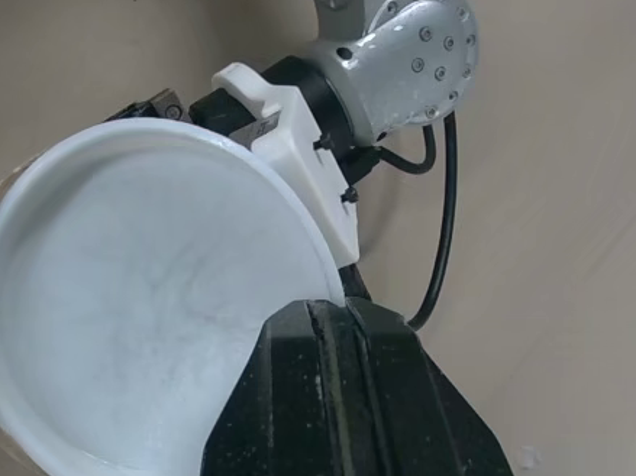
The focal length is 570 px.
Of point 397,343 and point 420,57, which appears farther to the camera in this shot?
point 420,57

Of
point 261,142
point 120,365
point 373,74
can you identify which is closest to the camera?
point 120,365

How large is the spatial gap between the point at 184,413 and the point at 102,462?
0.055 feet

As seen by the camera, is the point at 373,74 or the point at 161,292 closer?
the point at 161,292

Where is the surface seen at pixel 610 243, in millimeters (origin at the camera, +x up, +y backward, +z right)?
(-5, -444, 223)

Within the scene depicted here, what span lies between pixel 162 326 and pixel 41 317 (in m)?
0.022

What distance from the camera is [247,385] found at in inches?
2.68

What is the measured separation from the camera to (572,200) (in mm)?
417

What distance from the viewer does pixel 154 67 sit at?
24.5 cm

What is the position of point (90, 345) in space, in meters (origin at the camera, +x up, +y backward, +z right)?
(-0.020, -0.100, -0.042)

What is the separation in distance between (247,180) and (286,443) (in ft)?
0.179

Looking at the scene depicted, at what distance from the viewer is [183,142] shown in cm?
9.7

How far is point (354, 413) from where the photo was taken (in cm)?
6.5

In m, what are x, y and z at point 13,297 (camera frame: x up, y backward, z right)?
(-0.010, -0.091, -0.051)

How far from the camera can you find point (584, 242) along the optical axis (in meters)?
0.424

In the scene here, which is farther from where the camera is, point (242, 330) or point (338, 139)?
point (338, 139)

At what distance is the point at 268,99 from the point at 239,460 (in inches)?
5.56

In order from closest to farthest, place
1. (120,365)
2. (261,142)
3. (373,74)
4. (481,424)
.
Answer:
(481,424) < (120,365) < (261,142) < (373,74)

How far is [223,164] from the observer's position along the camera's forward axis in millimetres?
101

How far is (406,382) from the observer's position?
0.067 meters

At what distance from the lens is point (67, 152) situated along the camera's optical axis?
3.44 inches

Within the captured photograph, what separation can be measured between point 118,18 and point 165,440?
19.7 centimetres
